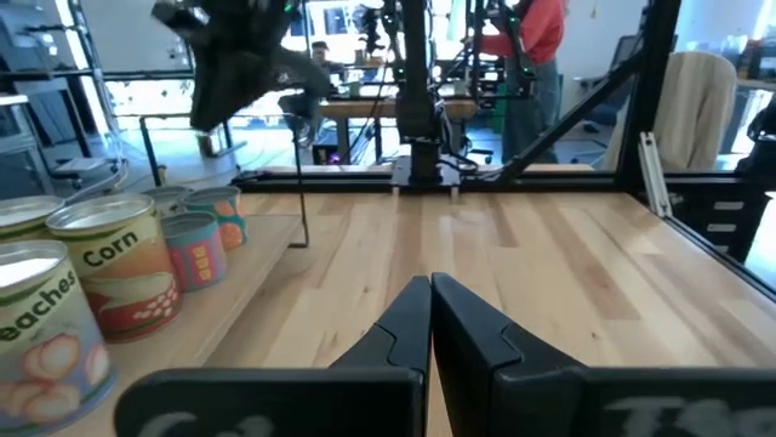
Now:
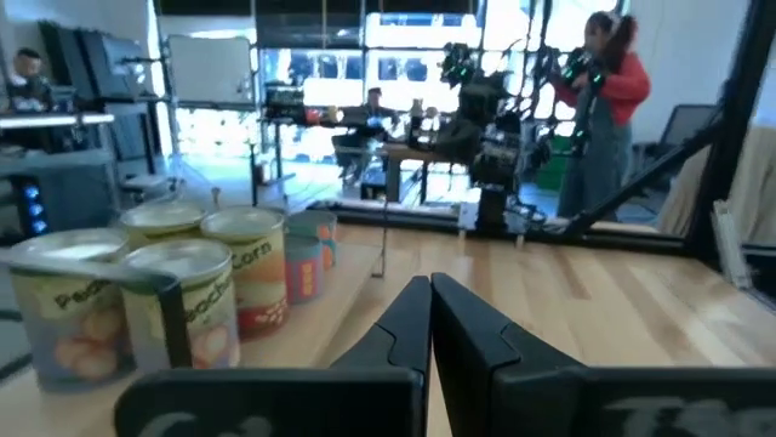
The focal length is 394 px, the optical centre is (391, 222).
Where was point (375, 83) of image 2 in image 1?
[319, 36]
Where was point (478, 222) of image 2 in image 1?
[411, 177]
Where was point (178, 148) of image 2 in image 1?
[116, 126]
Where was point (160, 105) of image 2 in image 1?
[84, 79]
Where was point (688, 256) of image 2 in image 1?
[617, 191]
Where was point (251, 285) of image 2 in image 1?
[120, 282]
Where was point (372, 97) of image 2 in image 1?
[316, 52]
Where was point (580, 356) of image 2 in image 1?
[500, 307]
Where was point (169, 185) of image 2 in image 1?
[109, 166]
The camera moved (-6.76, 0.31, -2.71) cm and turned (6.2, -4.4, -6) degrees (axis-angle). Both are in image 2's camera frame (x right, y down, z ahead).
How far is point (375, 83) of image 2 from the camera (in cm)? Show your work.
Match in image 1: (319, 36)
Lens distortion: small
Without the rotation = (319, 36) rotated by (-6.2, 4.4, 6) degrees = (369, 83)
Parallax in x = 369 - 375 = -6 px, too small to triangulate
Depth ≈ 389.4 cm
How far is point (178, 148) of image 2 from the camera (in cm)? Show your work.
Match in image 1: (116, 126)
Lens distortion: small
Without the rotation = (116, 126) rotated by (-6.2, 4.4, 6) degrees = (173, 149)
Parallax in x = 173 - 178 = -5 px, too small to triangulate
Depth ≈ 389.2 cm
